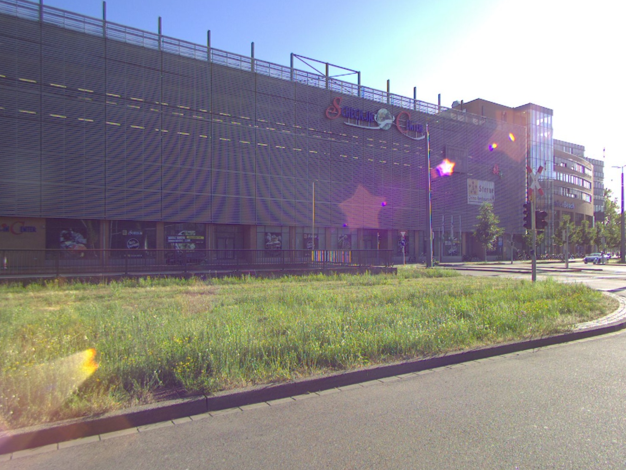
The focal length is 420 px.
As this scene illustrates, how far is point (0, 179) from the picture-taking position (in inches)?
1410

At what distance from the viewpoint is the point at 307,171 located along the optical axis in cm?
5289

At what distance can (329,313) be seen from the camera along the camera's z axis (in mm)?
8727

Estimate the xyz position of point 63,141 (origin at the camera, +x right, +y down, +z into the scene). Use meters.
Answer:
(-23.54, -8.44, 38.71)

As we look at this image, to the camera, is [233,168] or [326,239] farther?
[326,239]

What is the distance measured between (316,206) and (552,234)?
147 ft

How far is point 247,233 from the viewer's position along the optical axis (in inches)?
1940

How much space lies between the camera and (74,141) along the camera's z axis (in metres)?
39.0

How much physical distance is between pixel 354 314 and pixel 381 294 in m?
4.41

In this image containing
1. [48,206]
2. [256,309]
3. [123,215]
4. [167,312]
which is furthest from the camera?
[123,215]

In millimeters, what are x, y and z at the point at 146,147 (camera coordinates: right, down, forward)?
(-17455, -8741, 42985)

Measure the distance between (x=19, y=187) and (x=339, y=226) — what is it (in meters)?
36.0

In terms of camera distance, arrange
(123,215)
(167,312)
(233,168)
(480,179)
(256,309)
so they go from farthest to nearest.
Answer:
(480,179) > (233,168) > (123,215) > (256,309) > (167,312)

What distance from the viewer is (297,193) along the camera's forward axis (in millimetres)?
52059

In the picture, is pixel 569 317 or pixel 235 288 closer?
pixel 569 317

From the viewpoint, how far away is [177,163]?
44042 millimetres

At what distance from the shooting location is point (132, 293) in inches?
501

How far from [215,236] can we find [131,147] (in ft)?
43.4

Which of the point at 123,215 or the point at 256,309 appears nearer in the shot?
the point at 256,309

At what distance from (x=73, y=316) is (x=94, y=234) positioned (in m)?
37.3

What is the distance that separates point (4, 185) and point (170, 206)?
14.4m

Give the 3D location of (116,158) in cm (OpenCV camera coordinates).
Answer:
(-1960, -728, 4088)

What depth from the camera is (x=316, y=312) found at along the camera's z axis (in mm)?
8750
